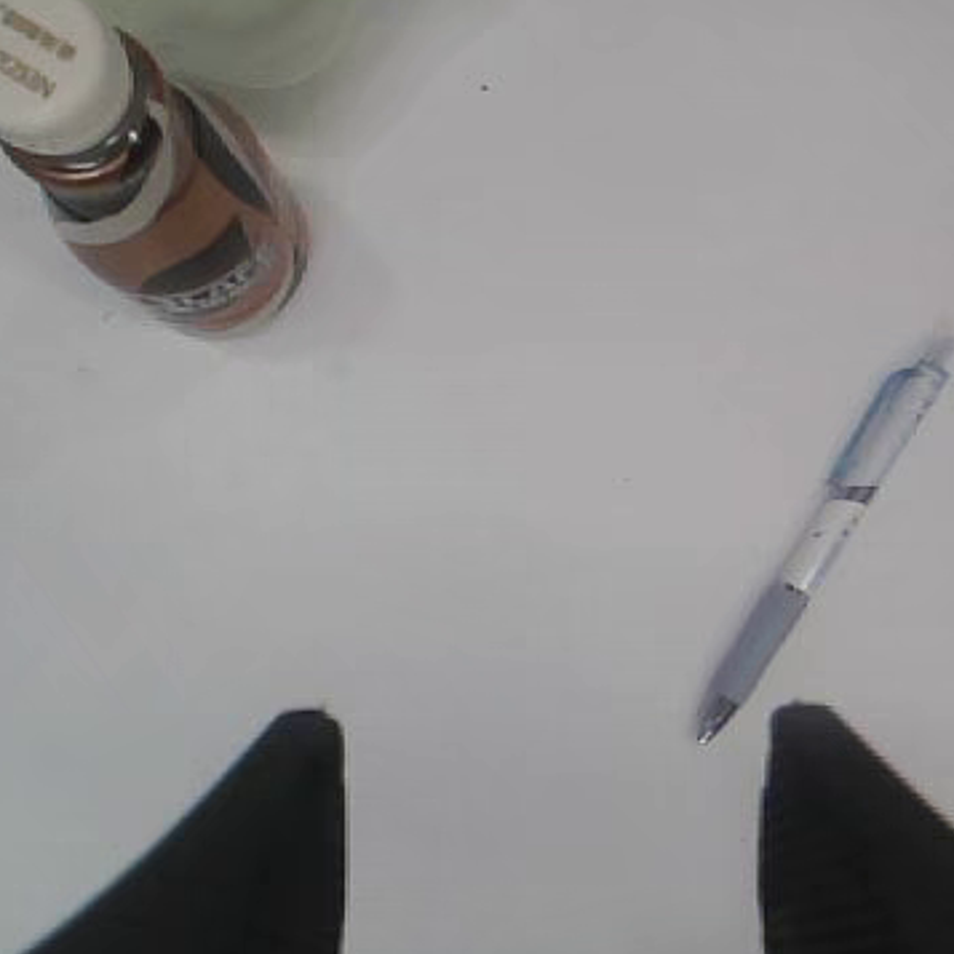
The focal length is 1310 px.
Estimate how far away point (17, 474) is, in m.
0.419
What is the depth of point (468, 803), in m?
0.410
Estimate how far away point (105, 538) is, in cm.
41.8
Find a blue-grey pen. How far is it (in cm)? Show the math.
Location: (909, 391)
Endpoints: (697, 732), (941, 340)
Apparent size = sqrt((941 - 697)^2 + (732 - 340)^2) = 462 px
Actual size ≈ 14.7 cm
Distance from the camera = focal length * actual size / apparent size = 1310 * 14.7 / 462 = 41.7 cm
